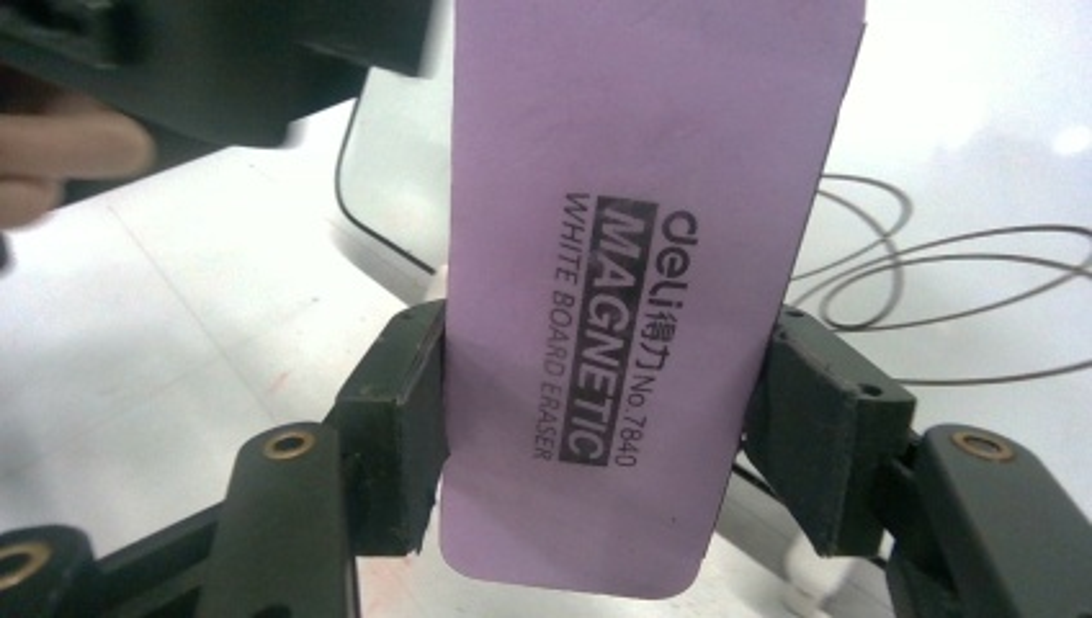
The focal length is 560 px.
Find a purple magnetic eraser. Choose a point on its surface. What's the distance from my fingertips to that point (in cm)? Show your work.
Where the fingertips would meet: pixel (589, 341), depth ≈ 11.2 cm
Purple magnetic eraser: pixel (647, 109), depth ≈ 7.5 cm
Forward = object depth - fingertip depth = 7.5 - 11.2 = -3.7 cm
Right of the fingertips ≈ 0.5 cm
Down from the fingertips ≈ -3.3 cm
Distance = √(forward² + right² + down²) = √((-3.7)² + 0.5² + (-3.3)²) = 5.0 cm
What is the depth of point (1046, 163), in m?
0.126
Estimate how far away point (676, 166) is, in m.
0.077
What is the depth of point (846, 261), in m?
0.150
